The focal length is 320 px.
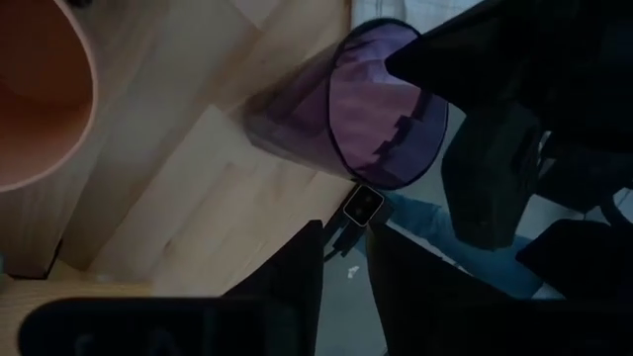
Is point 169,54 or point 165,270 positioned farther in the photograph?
point 165,270

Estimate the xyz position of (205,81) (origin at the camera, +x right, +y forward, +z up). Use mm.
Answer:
(-99, 278, 87)

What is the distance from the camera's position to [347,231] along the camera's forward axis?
0.383 meters

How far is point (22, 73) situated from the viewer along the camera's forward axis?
0.204m

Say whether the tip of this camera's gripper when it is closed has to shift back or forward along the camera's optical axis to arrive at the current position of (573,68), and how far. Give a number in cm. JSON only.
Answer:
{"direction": "forward", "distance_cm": 2.0}

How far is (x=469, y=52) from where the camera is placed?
0.501ft

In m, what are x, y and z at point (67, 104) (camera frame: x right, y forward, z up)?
(-0.172, 0.217, 0.053)

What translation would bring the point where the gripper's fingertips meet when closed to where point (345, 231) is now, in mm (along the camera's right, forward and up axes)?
(22, 276, -42)

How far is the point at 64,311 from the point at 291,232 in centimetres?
35.4

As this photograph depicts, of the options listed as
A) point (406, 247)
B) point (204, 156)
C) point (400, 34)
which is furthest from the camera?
point (204, 156)

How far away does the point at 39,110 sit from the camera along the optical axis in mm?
205

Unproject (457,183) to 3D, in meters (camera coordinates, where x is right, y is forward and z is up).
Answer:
(0.048, 0.111, -0.001)

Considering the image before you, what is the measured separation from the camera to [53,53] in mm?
208

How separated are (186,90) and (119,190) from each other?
105 mm

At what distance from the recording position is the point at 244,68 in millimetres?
290

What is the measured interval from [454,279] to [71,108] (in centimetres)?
25.7

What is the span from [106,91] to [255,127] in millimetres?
120

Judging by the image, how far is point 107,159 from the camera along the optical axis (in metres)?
0.264

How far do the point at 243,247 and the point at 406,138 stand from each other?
0.234m

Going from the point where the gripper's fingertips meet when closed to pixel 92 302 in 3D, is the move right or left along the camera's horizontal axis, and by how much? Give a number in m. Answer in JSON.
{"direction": "left", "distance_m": 0.035}

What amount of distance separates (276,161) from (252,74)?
0.298 feet

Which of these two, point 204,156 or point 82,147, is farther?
point 204,156

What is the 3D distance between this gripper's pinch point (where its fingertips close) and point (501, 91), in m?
0.101

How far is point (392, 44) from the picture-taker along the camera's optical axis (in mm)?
190

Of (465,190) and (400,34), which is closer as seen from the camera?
(465,190)

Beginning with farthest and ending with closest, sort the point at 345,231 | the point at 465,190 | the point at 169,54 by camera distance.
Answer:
the point at 345,231
the point at 169,54
the point at 465,190

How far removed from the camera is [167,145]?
0.283 meters
